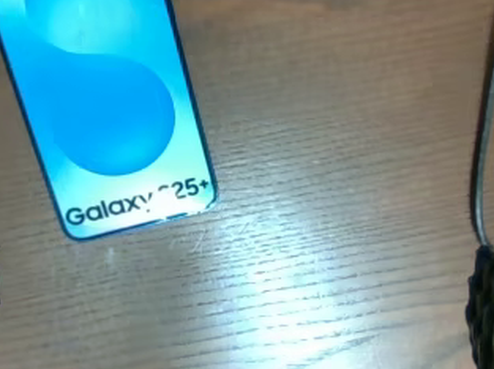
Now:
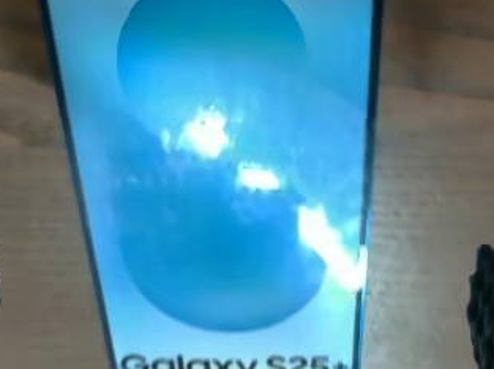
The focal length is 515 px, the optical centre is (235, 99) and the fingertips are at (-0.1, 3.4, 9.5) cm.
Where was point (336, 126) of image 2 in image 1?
[155, 22]
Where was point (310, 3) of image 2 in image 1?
out of view
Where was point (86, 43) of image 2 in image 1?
[7, 4]
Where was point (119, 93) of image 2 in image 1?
[31, 25]
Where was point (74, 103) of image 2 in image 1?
[9, 43]
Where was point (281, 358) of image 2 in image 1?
[166, 186]
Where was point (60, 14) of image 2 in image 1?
out of view
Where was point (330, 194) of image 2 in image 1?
[162, 64]
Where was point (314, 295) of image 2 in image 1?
[173, 134]
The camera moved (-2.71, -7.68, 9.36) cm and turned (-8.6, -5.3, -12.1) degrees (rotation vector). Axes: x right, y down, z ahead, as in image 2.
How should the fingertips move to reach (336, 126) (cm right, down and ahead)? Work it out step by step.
Match in image 1: (155, 22)
Lens distortion: small
Corrected for the turn = (155, 22) rotated by (8.6, 5.3, 12.1) degrees = (228, -69)
Parallax in y = -69 - 126 = -195 px
Pixels from centre = -69 - 99 = -168 px
Depth = (focal length · move down - pixels from centre · move ahead) / parallax = (515 · (-7.68) - (-168) · 9.36) / (-195) = (-3955.2 - (-1572.48)) / (-195) = -2382.72 / (-195) = 12.2 cm
Right of the camera = (x - centre x) · depth / focal length = (336 - 235) · 12.2 / 515 = 2.4 cm
Down from the camera = (y - centre y) · depth / focal length = (126 - 99) · 12.2 / 515 = 0.6 cm
From the fingertips = (right, down, depth) - fingertips = (2.4, 0.6, 12.2) - (-0.1, 3.4, 9.5) = (2.5, -2.8, 2.7) cm
Would closing now pinch that exact spot? no
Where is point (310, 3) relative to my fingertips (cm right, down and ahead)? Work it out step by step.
Match in image 1: out of view, so can't triangulate
Estimated depth ≈ 10.9 cm
Right of the camera = (x - centre x) · depth / focal length = (310 - 235) · 10.9 / 515 = 1.6 cm
Down from the camera = (y - centre y) · depth / focal length = (3 - 99) · 10.9 / 515 = -2.0 cm
From the fingertips = (right, down, depth) - fingertips = (1.6, -2.0, 10.9) - (-0.1, 3.4, 9.5) = (1.7, -5.4, 1.4) cm
Would closing now pinch that exact spot? no
